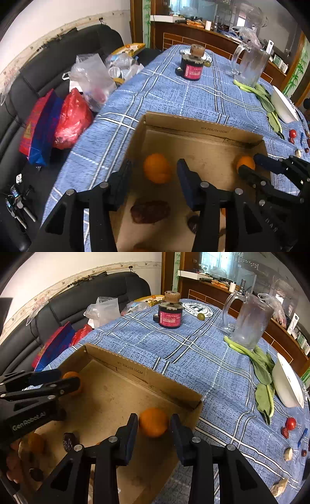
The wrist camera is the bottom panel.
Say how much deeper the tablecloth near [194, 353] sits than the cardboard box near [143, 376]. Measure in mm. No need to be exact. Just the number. 63
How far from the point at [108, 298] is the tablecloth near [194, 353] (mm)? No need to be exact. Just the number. 716
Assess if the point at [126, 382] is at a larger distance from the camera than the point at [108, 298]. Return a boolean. false
